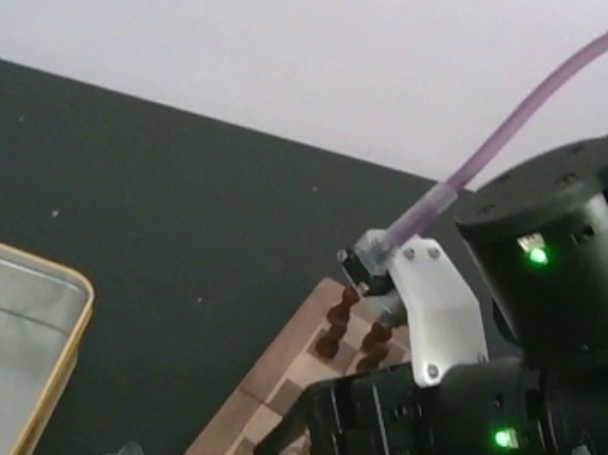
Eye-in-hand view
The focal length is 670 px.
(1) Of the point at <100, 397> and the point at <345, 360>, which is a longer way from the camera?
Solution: the point at <345, 360>
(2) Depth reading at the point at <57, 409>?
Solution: 38.0 cm
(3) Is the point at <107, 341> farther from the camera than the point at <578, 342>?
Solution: yes
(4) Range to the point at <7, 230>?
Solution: 46.9 cm
